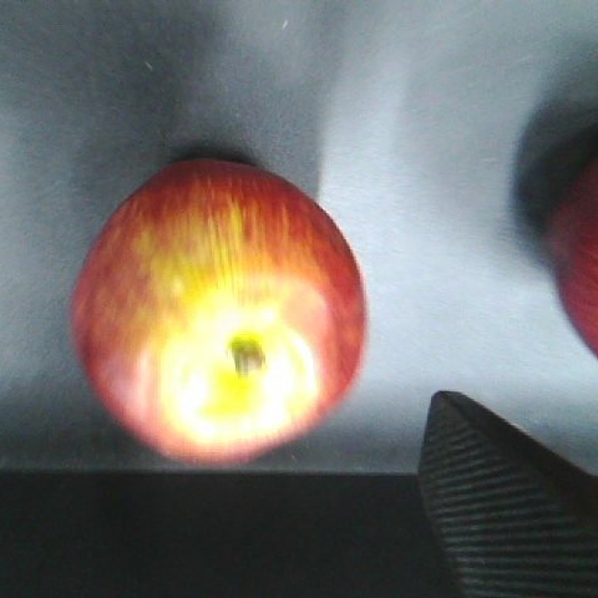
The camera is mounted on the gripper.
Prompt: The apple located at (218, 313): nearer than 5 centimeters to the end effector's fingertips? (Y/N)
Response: Y.

